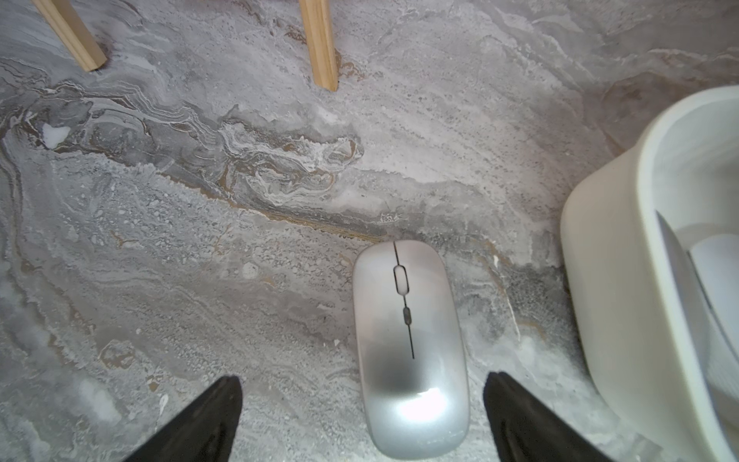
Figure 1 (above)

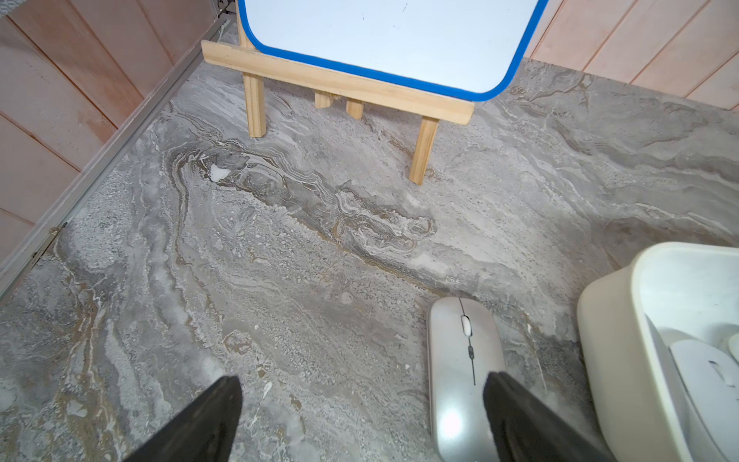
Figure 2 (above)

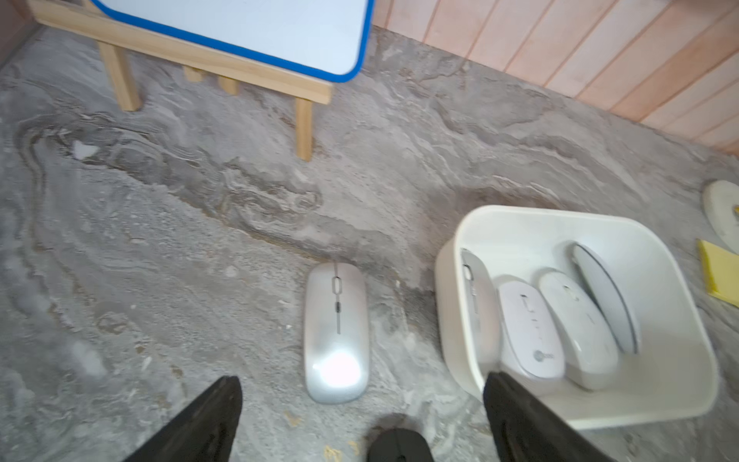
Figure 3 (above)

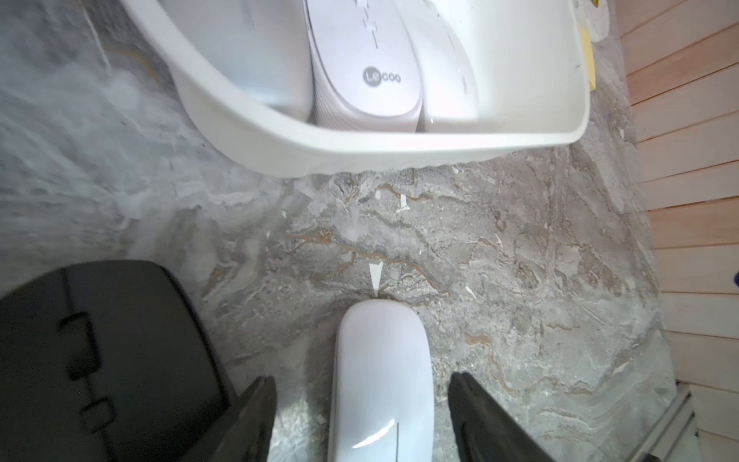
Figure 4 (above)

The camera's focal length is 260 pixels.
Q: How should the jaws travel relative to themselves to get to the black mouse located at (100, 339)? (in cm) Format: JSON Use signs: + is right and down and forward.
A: {"right_cm": -7.7, "down_cm": -2.9, "forward_cm": -0.7}
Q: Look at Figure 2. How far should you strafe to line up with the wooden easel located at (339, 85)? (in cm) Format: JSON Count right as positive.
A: {"right_cm": -1.8}
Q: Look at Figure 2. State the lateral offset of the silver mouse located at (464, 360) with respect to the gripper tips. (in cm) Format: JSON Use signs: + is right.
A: {"right_cm": 7.2}
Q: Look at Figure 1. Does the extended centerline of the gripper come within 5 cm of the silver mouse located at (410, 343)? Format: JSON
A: {"estimate": true}
